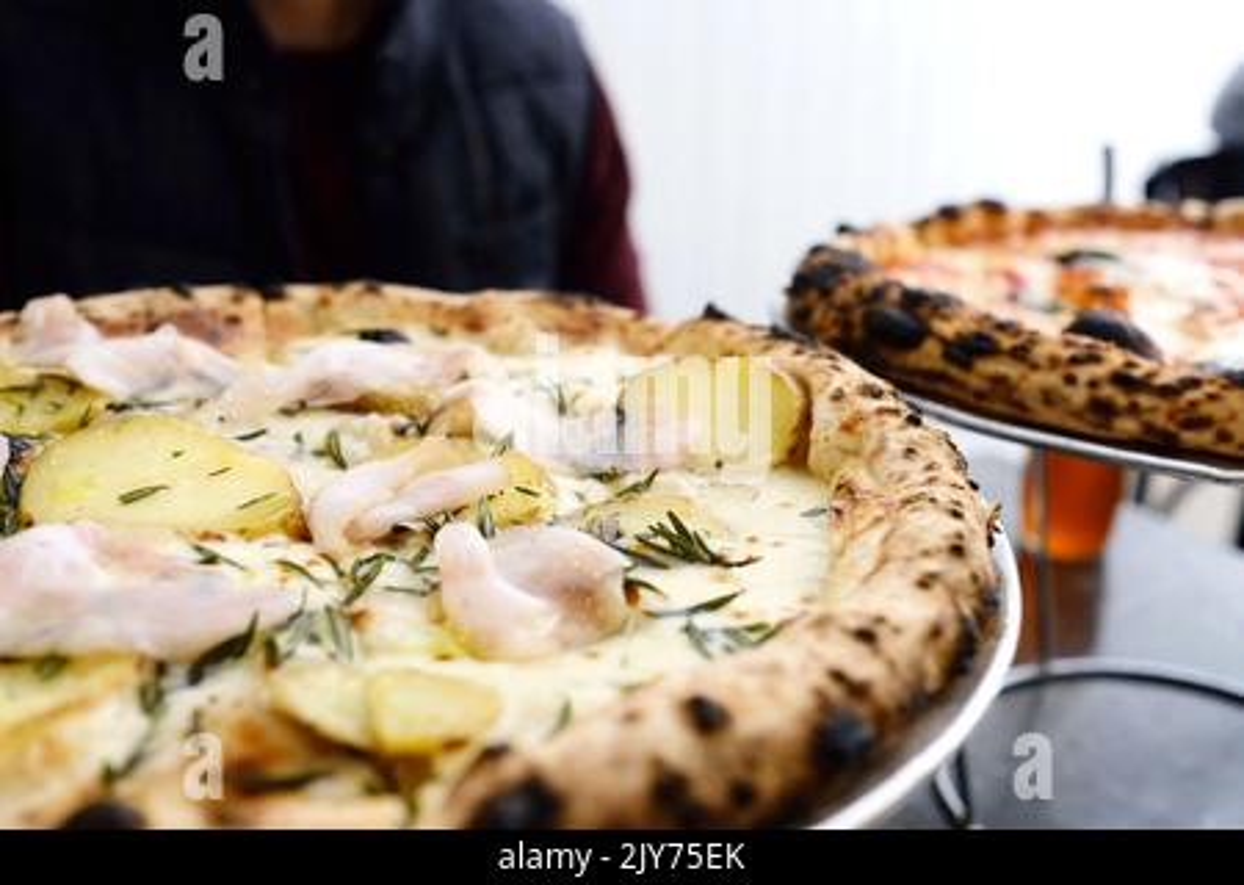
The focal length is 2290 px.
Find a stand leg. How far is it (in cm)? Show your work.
Position in the image: (1043, 557)
Edges: (1040, 449), (1043, 662)
Apparent size = √((1043 − 1040)² + (662 − 449)²) = 213 px
Actual size ≈ 12.0 cm
Depth = focal length × actual size / apparent size = 2290 × 12.0 / 213 = 129.0 cm
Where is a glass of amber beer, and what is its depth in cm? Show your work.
Position in the image: (1071, 504)
Edges: (1065, 560), (1076, 457)
Apparent size = √((1076 − 1065)² + (560 − 457)²) = 104 px
Actual size ≈ 6.4 cm
Depth = focal length × actual size / apparent size = 2290 × 6.4 / 104 = 140.9 cm
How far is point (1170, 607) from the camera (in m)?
1.41
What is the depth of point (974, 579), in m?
0.85
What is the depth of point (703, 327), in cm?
110.4
